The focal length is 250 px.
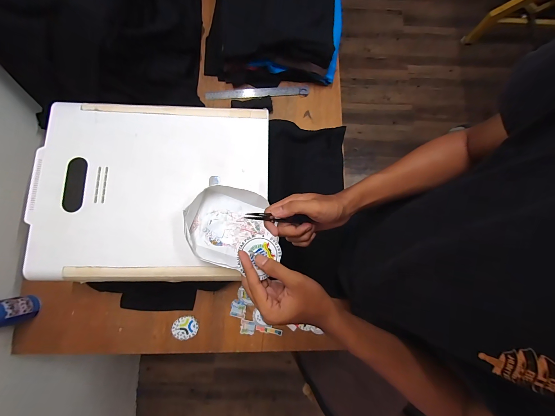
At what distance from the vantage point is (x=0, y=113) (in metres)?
0.675

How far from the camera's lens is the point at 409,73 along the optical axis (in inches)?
67.76

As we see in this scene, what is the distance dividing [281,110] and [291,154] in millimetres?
164

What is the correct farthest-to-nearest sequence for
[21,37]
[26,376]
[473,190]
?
[26,376], [21,37], [473,190]

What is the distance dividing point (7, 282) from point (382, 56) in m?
2.202

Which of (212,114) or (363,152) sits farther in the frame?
(363,152)

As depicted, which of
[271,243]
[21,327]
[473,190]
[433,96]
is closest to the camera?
[473,190]

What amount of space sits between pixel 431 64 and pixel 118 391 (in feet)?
9.615

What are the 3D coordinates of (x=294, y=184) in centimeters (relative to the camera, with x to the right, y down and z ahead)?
(5.1, -7.3, 74.9)

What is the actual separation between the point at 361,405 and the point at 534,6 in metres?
2.730

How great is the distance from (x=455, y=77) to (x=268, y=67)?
1695 mm

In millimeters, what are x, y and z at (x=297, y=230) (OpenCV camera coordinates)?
(30, 35, 380)

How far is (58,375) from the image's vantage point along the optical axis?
1330 mm

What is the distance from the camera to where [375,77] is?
169.9cm

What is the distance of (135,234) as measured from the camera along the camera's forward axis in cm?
53.7

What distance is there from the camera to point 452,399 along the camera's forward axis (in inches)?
12.07

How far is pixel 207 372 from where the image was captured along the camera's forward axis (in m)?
1.402

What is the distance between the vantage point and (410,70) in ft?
5.658

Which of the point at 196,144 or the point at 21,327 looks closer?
the point at 196,144

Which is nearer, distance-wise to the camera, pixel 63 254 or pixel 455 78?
pixel 63 254

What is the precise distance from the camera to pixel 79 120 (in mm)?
564

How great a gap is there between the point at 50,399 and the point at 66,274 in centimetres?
134.0

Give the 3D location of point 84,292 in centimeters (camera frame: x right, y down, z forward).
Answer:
(-52.5, 23.0, 67.1)
